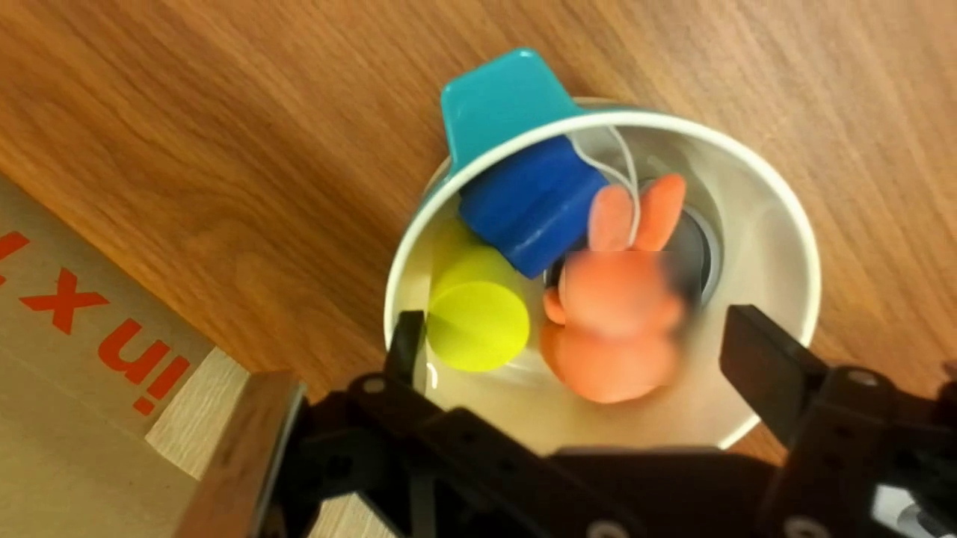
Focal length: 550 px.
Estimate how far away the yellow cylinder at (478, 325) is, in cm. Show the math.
Physical size ≈ 3.9 cm
Edge pixels: (477, 371), (482, 243)
Size in pixels = √((482 − 477)² + (371 − 243)²) = 128 px
Depth = focal length × physical size ÷ size in pixels = 550 × 3.9 ÷ 128 = 16.8 cm
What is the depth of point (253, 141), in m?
0.199
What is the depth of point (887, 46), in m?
0.189
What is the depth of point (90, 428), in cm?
20.5
